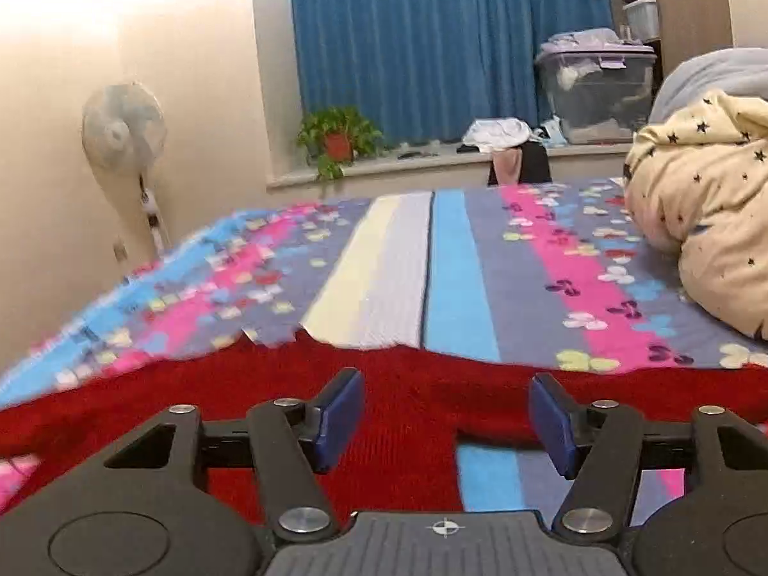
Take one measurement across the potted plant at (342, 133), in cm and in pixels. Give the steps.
Actual span ≈ 32.1 cm
Edge pixels: (310, 155), (365, 118)
Apparent span = √((365 - 310)² + (155 - 118)²) = 66 px
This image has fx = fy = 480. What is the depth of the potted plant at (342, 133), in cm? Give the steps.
Distance = focal length × actual span / apparent span = 480 × 32.1 / 66 = 233.5 cm
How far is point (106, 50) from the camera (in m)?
1.732
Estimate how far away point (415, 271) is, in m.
0.917
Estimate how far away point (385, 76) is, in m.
2.512
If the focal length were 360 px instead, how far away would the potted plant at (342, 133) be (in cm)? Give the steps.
Distance = focal length × actual span / apparent span = 360 × 32.1 / 66 = 175.1 cm
